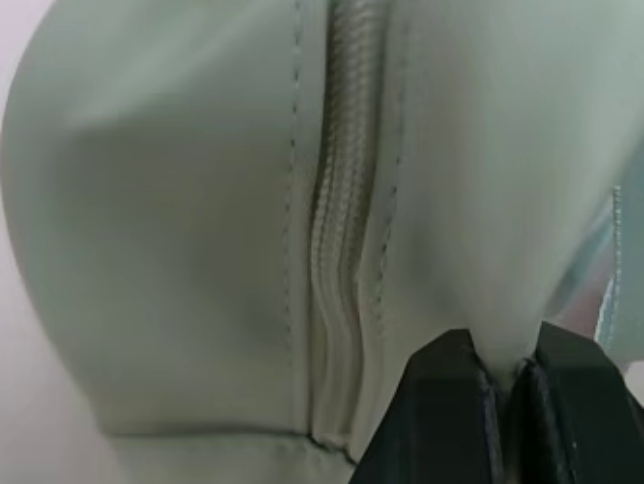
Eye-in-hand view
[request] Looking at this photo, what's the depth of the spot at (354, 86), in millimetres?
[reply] 95 millimetres
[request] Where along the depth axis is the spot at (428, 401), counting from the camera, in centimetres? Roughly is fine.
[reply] 7 centimetres
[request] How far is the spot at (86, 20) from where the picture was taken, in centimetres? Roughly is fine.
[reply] 11 centimetres
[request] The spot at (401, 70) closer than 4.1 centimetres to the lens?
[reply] No
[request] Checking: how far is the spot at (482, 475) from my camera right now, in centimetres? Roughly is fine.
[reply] 6 centimetres
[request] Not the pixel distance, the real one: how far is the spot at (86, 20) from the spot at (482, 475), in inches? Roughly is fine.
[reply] 3 inches
